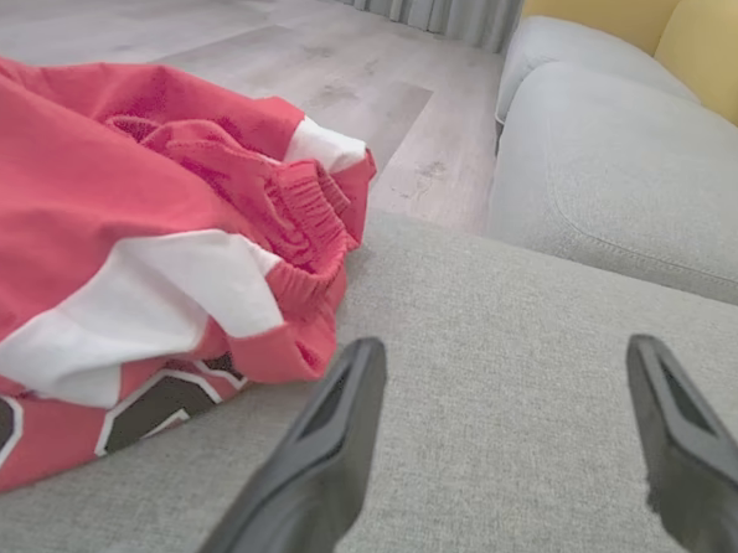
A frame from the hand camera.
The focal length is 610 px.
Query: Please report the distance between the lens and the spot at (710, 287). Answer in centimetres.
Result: About 58.0 centimetres
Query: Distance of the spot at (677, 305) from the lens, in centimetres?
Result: About 39.8 centimetres
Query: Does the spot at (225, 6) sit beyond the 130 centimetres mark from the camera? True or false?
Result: True
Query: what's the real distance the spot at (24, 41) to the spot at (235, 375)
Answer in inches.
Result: About 72.3 inches
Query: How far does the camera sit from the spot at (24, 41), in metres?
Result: About 1.760 metres
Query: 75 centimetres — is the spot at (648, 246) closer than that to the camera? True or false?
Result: True
